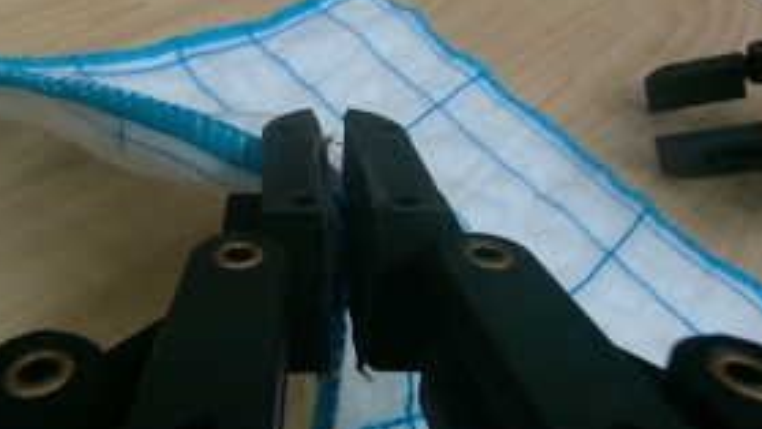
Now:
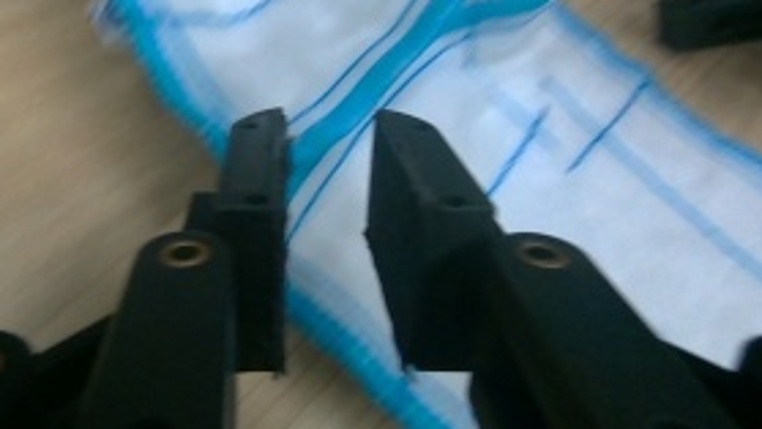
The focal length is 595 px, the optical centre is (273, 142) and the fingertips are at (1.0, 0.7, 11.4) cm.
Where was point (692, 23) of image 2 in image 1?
[685, 157]
